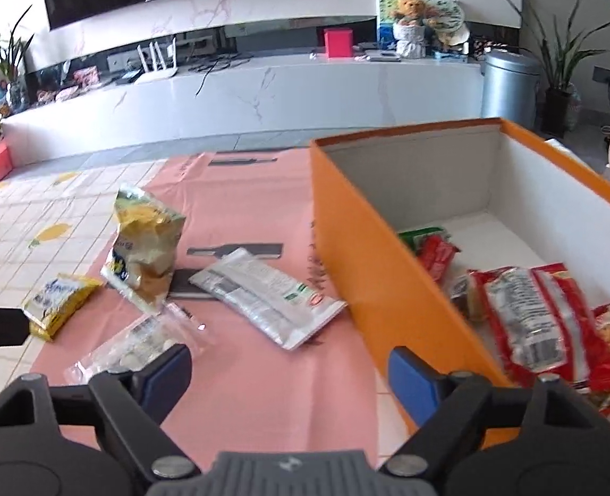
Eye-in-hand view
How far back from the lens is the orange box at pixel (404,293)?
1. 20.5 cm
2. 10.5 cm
1
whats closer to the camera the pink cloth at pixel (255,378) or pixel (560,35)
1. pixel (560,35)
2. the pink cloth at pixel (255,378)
2
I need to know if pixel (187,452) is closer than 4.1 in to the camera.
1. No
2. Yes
1
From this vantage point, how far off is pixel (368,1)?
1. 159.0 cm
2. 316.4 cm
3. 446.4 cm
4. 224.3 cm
1
